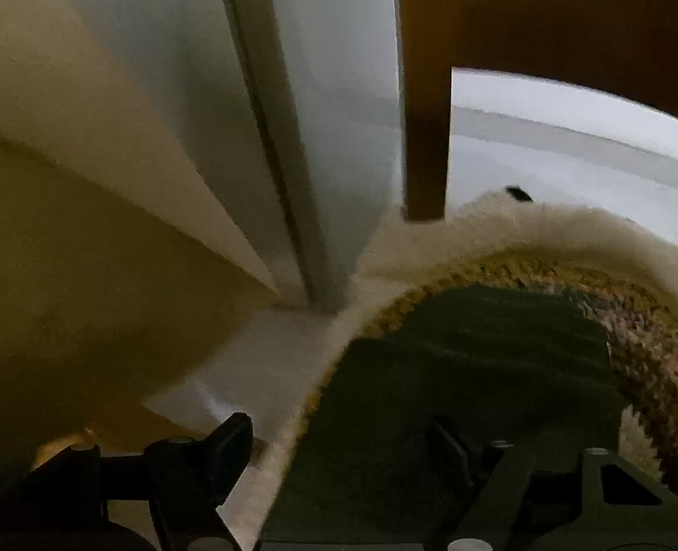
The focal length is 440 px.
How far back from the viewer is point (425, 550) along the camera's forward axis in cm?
5.7

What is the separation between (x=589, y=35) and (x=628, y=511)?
273 millimetres

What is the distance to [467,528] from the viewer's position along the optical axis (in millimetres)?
61

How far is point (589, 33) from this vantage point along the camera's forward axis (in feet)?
0.71

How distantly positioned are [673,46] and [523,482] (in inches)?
11.32

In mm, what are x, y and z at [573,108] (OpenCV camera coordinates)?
(633, -471, 1030)

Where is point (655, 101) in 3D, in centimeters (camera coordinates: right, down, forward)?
(21.5, -12.6, 22.9)

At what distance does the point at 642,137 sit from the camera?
38.00 inches

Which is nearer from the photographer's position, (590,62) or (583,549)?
(583,549)

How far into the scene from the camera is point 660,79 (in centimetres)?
21.6

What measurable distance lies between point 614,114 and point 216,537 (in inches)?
50.60

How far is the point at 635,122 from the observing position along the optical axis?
95.4cm

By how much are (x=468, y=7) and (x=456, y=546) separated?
0.895 ft

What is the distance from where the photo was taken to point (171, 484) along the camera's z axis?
0.242ft

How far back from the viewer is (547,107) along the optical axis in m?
1.07
